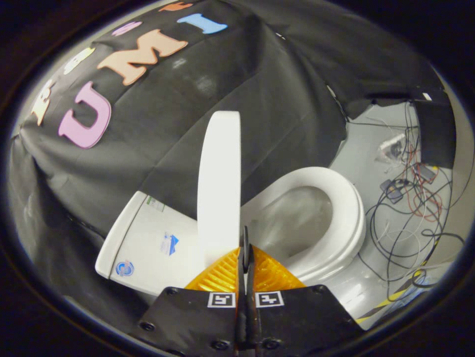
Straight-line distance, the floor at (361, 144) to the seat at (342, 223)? Around 74.8 centimetres, point to point.
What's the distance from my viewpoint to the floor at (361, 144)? About 67.7 centimetres.
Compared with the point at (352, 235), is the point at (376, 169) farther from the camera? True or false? True
